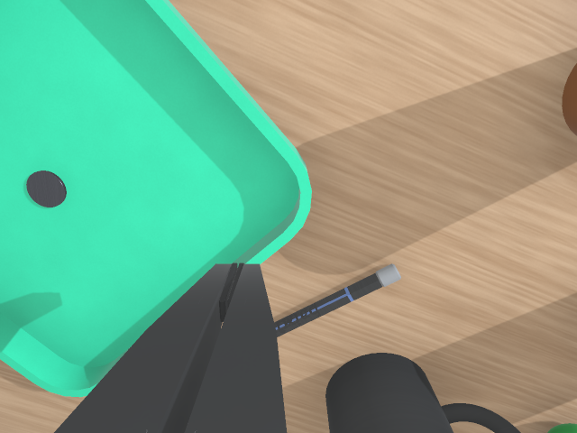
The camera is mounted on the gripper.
Camera-to-pencil seen at (338, 299) range? Report lengths in centimeters. Reply in plain English.
That's 20.3 cm.
please estimate depth for the tray seen at (124, 179)
Report lengths in centimeters. Reply in plain English.
Somewhere near 18.7 cm.
Quick sanity check: the spot at (101, 202) more than 40 cm out from the camera? (yes/no)
No.
Work out how far the coin seen at (46, 188) is from the camera's viewpoint. Report lengths in centimeters. Reply in plain English.
Close to 18.7 cm.
The spot at (153, 202) — depth? Report lengths in centimeters. Reply in plain English.
About 19.1 cm.
